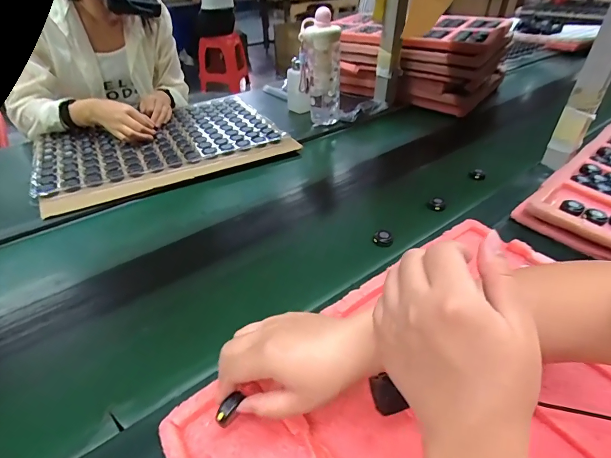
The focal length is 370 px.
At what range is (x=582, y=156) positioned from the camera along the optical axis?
684 millimetres

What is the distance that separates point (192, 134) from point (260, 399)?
72.0 cm

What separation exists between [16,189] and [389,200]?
0.690 metres

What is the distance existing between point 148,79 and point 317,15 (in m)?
0.574

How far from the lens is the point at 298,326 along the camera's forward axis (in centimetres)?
30.0

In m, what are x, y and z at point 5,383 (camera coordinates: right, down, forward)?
(-0.314, 0.162, 0.385)

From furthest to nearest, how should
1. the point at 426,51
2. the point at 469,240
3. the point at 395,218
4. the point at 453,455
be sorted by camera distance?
1. the point at 426,51
2. the point at 395,218
3. the point at 469,240
4. the point at 453,455

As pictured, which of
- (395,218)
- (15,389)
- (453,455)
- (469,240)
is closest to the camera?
(453,455)

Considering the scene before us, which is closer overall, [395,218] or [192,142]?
[395,218]

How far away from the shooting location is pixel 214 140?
84.8 centimetres

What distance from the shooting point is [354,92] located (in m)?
1.127

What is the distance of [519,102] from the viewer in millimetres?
1046

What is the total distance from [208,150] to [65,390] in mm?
540

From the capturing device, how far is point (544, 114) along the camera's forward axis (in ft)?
3.145

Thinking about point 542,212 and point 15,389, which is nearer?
point 15,389

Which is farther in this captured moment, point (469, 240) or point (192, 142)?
point (192, 142)

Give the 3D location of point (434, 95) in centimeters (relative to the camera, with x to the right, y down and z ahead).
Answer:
(34.4, -35.5, 97.9)

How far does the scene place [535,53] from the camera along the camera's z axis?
1570 mm

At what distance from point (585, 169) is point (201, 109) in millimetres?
893

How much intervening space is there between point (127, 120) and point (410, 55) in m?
0.701

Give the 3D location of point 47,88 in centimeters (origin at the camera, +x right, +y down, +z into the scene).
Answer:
(-65.0, -35.4, 92.9)

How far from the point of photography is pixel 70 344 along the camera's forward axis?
1.379 ft

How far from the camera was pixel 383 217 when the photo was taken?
0.633 meters
